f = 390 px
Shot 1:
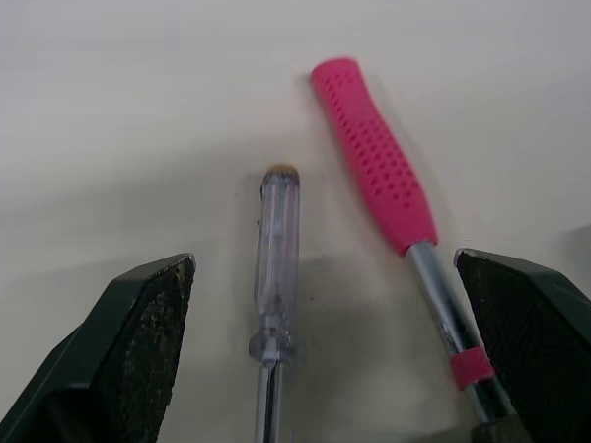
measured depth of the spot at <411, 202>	13 centimeters
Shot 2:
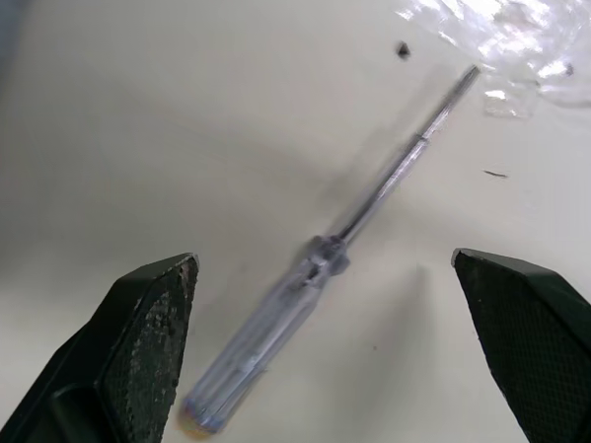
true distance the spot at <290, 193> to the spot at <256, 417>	6 centimeters
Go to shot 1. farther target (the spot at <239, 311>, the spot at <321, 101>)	the spot at <321, 101>
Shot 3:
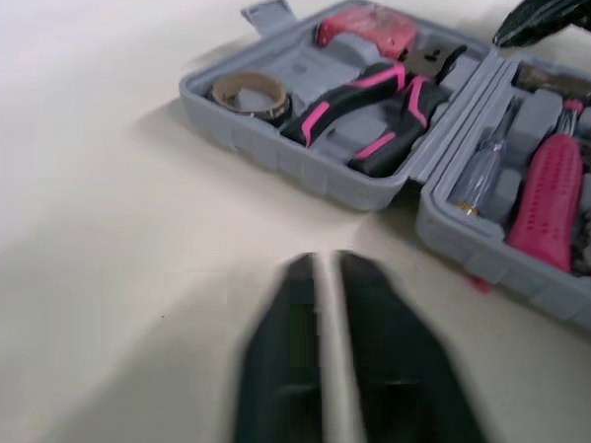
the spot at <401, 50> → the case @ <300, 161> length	14 centimeters
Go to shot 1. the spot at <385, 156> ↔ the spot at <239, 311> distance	8 centimeters
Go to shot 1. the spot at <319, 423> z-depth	10 centimeters
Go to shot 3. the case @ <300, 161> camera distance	16 centimeters
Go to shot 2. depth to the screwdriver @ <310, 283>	11 centimeters
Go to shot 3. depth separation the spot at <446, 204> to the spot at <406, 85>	8 centimeters
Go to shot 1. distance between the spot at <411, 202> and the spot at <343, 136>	4 centimeters
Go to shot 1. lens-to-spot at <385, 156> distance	14 centimeters
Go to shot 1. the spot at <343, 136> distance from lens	15 centimeters
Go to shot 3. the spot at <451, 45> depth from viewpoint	27 centimeters
